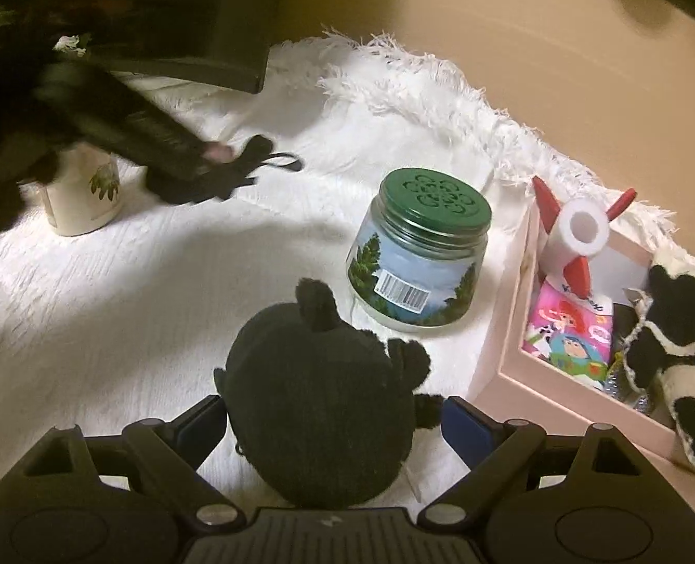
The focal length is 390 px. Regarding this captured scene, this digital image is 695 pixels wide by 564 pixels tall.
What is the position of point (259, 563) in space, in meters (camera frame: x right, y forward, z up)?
(-0.012, 0.043, -0.039)

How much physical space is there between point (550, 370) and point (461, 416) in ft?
0.32

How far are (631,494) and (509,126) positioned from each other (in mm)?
338

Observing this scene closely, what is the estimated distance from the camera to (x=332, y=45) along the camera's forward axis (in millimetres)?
346

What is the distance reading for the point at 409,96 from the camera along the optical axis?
0.33m

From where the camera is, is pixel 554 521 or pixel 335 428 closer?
pixel 554 521

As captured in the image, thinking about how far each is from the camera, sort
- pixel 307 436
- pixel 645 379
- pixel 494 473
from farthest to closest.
1. pixel 645 379
2. pixel 307 436
3. pixel 494 473

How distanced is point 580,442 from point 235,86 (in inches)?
14.86

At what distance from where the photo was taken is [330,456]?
3.85 inches

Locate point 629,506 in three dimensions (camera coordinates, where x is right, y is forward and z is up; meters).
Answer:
(0.051, 0.047, -0.038)

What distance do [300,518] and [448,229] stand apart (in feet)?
0.56

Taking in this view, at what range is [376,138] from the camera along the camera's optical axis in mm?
344

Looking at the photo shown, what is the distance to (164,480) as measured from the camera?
0.196 ft

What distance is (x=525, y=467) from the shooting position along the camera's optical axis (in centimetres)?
6.9

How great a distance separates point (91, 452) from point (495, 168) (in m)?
0.35

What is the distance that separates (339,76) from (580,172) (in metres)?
0.25

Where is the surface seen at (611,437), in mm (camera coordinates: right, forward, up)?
(64, 72, -36)

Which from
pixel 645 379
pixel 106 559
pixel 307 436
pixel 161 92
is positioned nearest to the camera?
pixel 106 559

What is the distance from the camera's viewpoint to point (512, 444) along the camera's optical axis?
7.6 cm

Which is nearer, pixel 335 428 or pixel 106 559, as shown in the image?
pixel 106 559

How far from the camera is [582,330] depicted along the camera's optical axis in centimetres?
23.1

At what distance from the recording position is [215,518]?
52 mm
